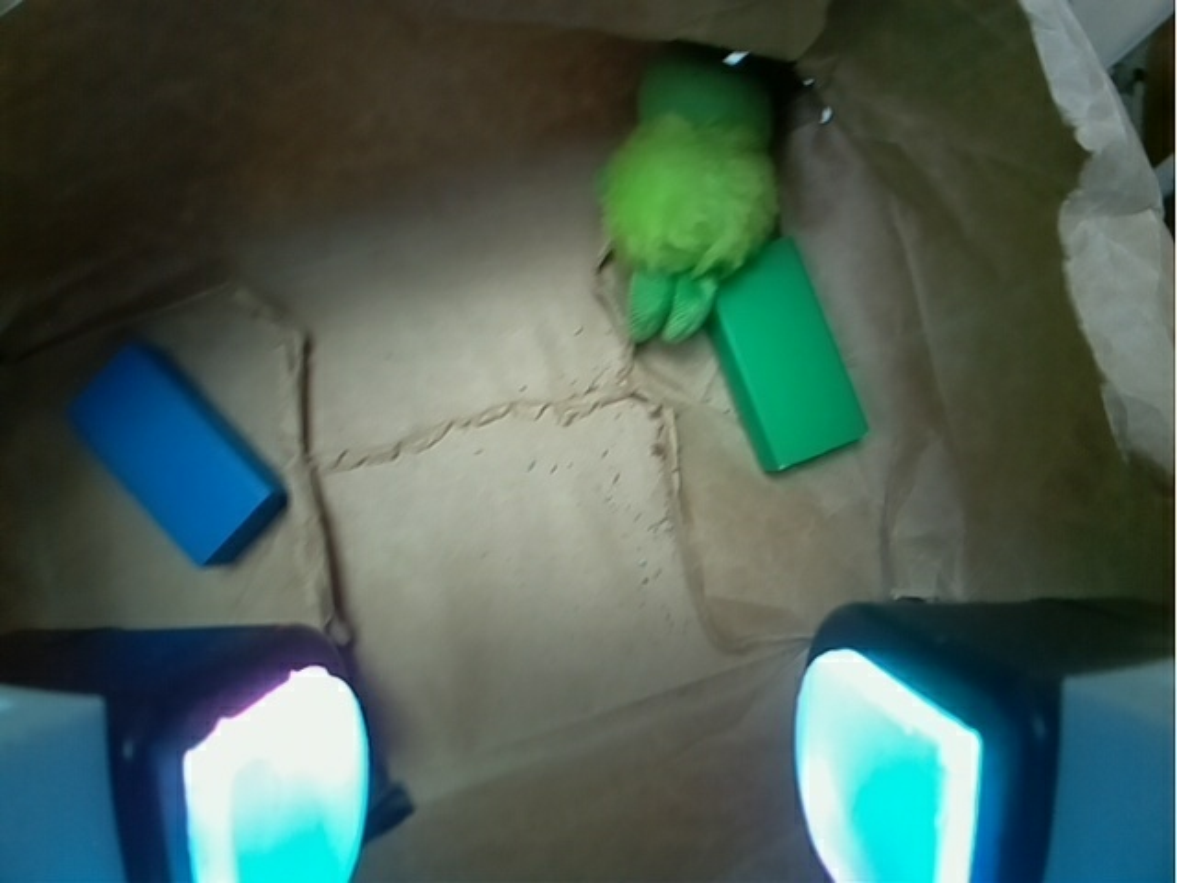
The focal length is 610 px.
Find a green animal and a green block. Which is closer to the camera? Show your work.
Green animal: at (688, 188), depth ≈ 14.3 cm
Green block: at (791, 385), depth ≈ 16.9 cm
Comparison: 14.3 < 16.9
Closer: green animal
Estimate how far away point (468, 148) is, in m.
0.183
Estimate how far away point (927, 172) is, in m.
0.137
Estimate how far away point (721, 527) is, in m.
0.178
